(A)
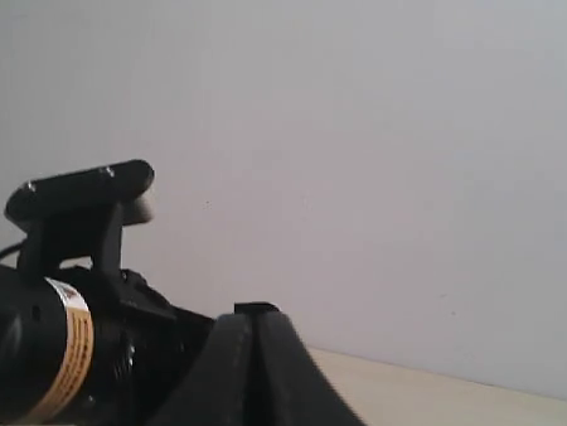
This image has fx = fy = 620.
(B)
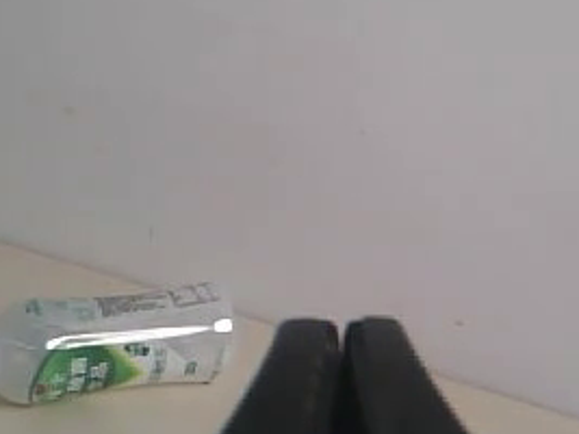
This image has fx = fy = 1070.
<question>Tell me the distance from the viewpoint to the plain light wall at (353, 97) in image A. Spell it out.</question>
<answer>Six hundred sixty-seven millimetres.</answer>
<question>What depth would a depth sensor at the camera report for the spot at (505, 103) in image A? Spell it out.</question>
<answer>Six hundred forty-two millimetres.</answer>
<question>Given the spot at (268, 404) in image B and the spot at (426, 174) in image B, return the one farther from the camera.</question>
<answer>The spot at (426, 174) in image B.</answer>
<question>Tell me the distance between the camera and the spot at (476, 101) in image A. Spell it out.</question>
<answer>Six hundred forty-six millimetres.</answer>
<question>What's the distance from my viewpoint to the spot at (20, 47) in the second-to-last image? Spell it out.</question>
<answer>Seven hundred twenty millimetres.</answer>
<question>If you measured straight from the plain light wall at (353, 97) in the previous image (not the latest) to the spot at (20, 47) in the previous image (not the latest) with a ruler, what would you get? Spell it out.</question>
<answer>Three hundred ninety-eight millimetres.</answer>
